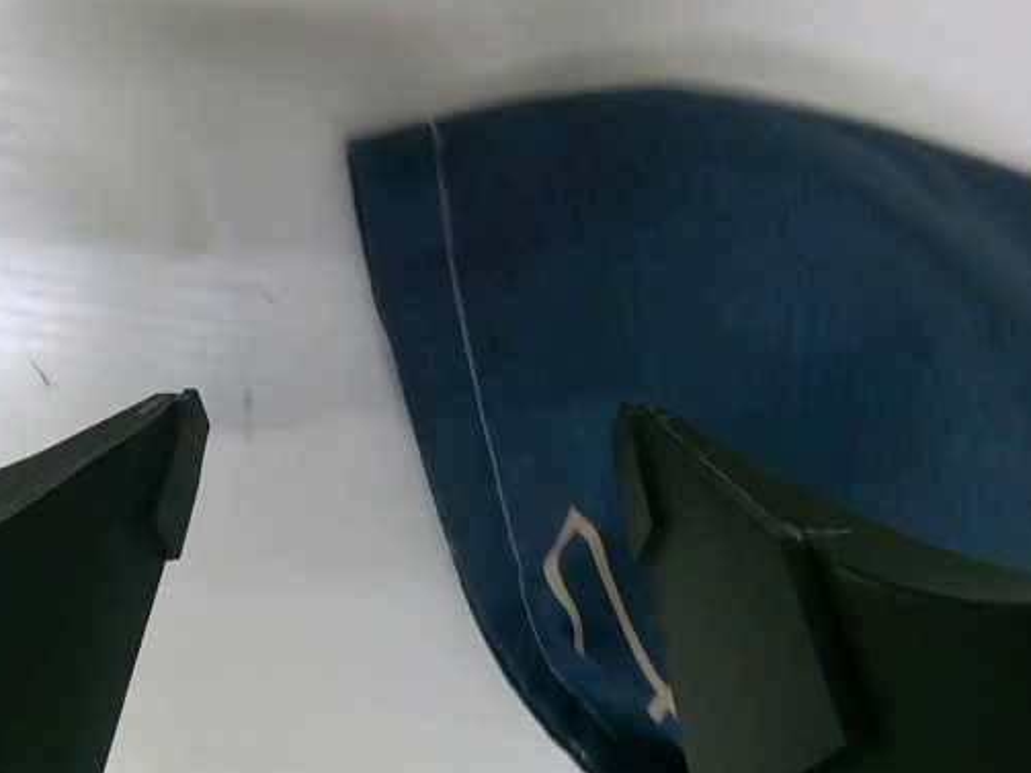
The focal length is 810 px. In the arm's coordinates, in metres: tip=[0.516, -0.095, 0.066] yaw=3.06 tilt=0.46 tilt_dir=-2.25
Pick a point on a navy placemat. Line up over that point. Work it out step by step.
Navy placemat: at (849, 298)
Spot straight below the gripper: (359, 306)
Error right in the picture ≈ 0.124 m
Error up in the picture ≈ -0.006 m
Picture right, in the arm's axes = (cos(yaw), sin(yaw)) = (cos(3.06), sin(3.06)) = (-0.997, 0.082)
Picture up, in the arm's axes = (-sin(yaw), cos(yaw)) = (-0.082, -0.997)
Move = error right * picture right + error up * picture up = 0.124 * (-0.997, 0.082) + (-0.006) * (-0.082, -0.997) = (-0.123, 0.016) m
Goal = tip + move = (0.516, -0.095) + (-0.123, 0.016) = (0.393, -0.079) m
Distance to move = sqrt((-0.123)^2 + 0.016^2) = 0.124 m
Lined up already (within 0.02 m)? 0.124 >= 0.02, so no
